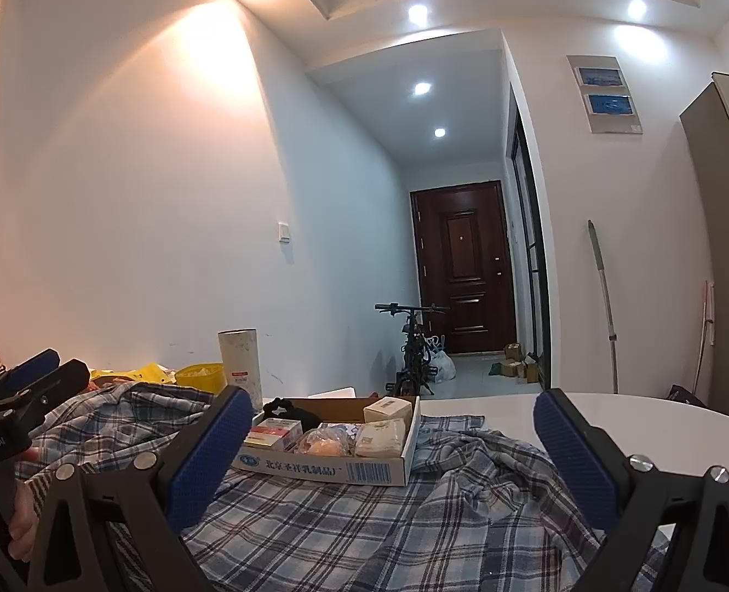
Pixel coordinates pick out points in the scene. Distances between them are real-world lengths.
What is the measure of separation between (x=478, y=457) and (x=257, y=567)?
256 millimetres

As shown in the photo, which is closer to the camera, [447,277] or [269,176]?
[269,176]

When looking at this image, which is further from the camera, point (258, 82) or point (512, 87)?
point (512, 87)

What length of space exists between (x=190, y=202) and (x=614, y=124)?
1954mm

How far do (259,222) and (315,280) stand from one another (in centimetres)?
55.4

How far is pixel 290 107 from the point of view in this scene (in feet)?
5.452

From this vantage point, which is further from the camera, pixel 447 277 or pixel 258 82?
pixel 447 277

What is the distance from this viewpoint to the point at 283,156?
5.291ft

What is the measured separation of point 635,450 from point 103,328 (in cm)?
113.8

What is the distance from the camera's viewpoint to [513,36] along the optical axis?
4.387ft

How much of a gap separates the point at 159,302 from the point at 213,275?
274mm

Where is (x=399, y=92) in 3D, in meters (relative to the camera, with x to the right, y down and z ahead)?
(0.247, -1.586, 2.279)

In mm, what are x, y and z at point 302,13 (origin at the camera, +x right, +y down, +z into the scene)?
(-378, -1523, 1329)

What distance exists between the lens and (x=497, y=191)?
154.38 inches

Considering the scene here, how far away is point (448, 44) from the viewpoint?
5.175 ft

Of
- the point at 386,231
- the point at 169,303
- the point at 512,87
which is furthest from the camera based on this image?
the point at 386,231

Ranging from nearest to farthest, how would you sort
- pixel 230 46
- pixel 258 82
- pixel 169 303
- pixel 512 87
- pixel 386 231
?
1. pixel 169 303
2. pixel 230 46
3. pixel 258 82
4. pixel 512 87
5. pixel 386 231

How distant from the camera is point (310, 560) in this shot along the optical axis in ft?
0.715

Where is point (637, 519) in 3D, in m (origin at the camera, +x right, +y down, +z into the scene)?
(0.053, 0.046, 0.039)

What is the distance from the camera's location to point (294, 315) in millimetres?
1665

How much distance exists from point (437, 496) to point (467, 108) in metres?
3.005

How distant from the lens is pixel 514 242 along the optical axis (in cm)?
362.2

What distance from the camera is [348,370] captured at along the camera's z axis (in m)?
2.180
